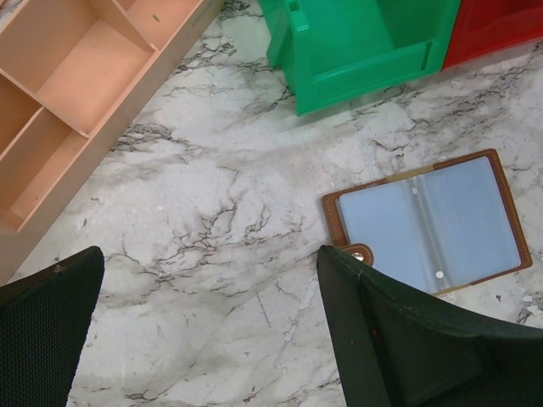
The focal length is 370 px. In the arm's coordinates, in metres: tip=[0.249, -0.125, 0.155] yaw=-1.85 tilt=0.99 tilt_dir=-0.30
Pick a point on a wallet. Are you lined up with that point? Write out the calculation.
Wallet: pixel (426, 222)
Spot straight below the gripper: (209, 251)
Gap right in the picture ~ 0.176 m
Gap up in the picture ~ 0.022 m
Picture right, in the arm's axes = (cos(yaw), sin(yaw)) = (cos(-1.85), sin(-1.85)) = (-0.276, -0.961)
Picture up, in the arm's axes = (-sin(yaw), cos(yaw)) = (0.961, -0.276)
Move = gap right * picture right + gap up * picture up = 0.176 * (-0.276, -0.961) + 0.022 * (0.961, -0.276) = (-0.027, -0.175) m
Target = tip + move = (0.249, -0.125) + (-0.027, -0.175) = (0.222, -0.300) m
Distance to move = sqrt((-0.027)**2 + (-0.175)**2) = 0.177 m
Lined up (within 0.02 m)? 0.177 >= 0.02, so no
